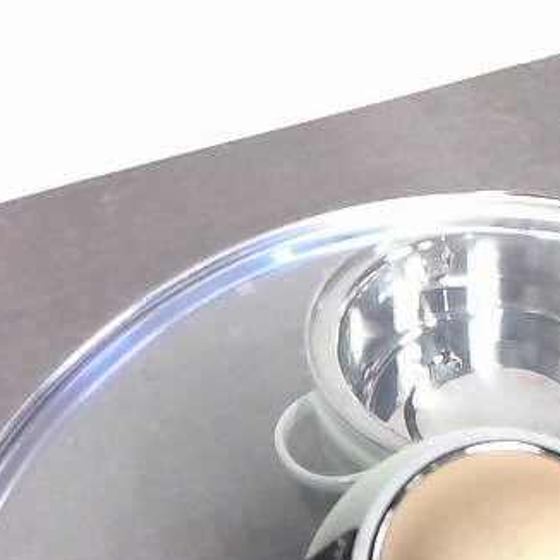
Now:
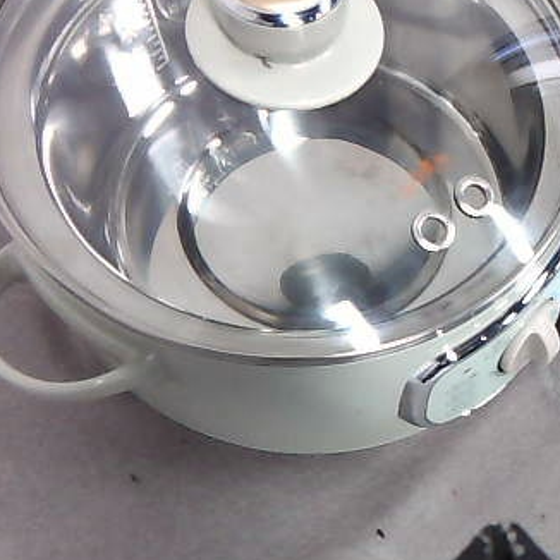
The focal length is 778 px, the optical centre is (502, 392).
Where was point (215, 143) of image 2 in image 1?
[439, 358]
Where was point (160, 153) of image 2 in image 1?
[404, 359]
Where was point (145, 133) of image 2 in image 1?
[400, 343]
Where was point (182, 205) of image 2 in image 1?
[410, 395]
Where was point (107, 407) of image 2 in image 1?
hidden
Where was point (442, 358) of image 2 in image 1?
out of view
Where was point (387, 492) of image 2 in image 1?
out of view
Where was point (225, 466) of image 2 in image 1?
out of view
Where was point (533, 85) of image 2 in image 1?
out of view
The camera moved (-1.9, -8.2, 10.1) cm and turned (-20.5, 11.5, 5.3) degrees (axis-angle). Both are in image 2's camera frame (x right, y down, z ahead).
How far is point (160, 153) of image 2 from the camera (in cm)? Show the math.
Match in image 1: (404, 359)
Lens distortion: small
Without the rotation = (404, 359) rotated by (20.5, -11.5, -5.3) degrees = (204, 72)
Disparity in y = 72 - 153 = -81 px
Pixels from centre = 72 - 392 = -320 px
Depth = (focal length · move down - pixels from centre · move ahead) / disparity = (778 · (-8.2) - (-320) · 10.1) / (-81) = (-6379.6 - (-3232)) / (-81) = -3147.6 / (-81) = 38.9 cm
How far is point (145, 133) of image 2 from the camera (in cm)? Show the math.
Match in image 1: (400, 343)
Lens distortion: small
Without the rotation = (400, 343) rotated by (20.5, -11.5, -5.3) degrees = (196, 52)
Disparity in y = 52 - 133 = -81 px
Pixels from centre = 52 - 392 = -340 px
Depth = (focal length · move down - pixels from centre · move ahead) / disparity = (778 · (-8.2) - (-340) · 10.1) / (-81) = (-6379.6 - (-3434)) / (-81) = -2945.6 / (-81) = 36.4 cm
